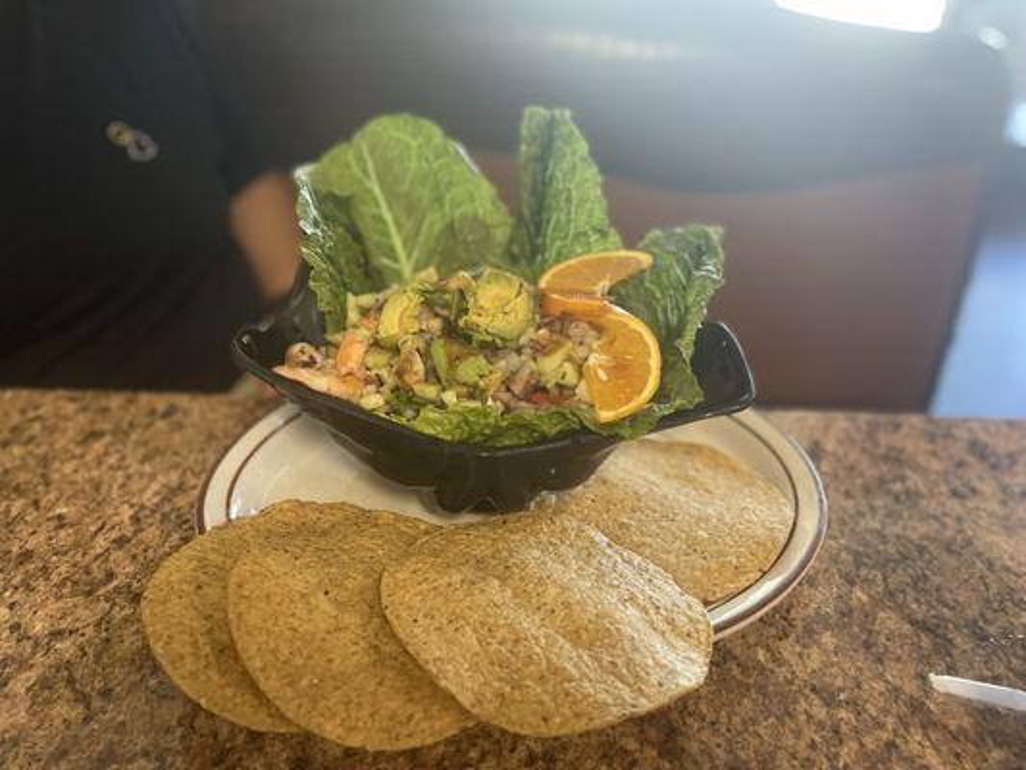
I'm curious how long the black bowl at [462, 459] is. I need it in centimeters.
21.9
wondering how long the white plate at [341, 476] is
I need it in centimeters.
28.1
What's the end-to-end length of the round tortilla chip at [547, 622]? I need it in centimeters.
12.4
